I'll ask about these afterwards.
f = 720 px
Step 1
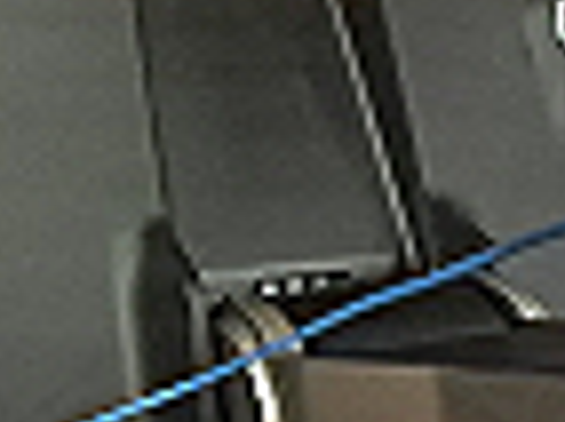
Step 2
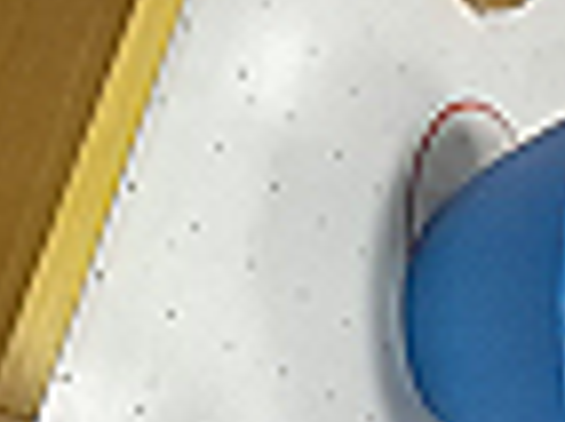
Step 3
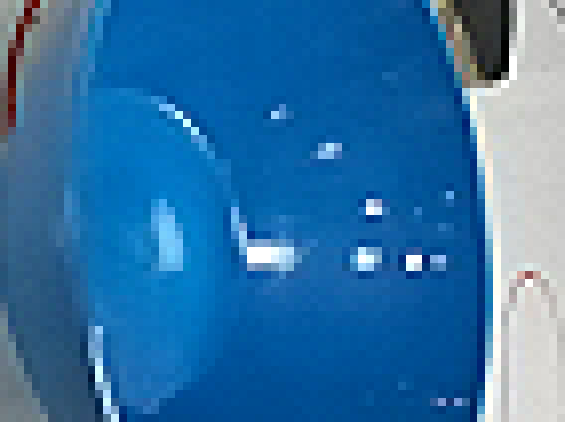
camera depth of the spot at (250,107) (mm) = 218
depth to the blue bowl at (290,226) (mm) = 229
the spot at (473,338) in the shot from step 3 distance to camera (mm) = 216
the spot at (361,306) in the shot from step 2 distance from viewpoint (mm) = 259
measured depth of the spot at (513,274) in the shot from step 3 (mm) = 468
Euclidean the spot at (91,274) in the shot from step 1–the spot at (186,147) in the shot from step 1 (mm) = 126
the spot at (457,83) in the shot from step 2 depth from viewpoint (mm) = 322
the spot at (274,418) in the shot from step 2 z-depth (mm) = 221
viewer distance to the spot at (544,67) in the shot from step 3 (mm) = 564
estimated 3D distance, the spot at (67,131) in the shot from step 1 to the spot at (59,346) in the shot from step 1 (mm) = 127
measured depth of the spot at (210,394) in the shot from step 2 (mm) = 201
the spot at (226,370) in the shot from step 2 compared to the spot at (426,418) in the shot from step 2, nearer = spot at (226,370) in the shot from step 2
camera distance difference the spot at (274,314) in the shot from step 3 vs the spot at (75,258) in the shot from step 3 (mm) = 131
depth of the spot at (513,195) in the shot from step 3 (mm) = 484
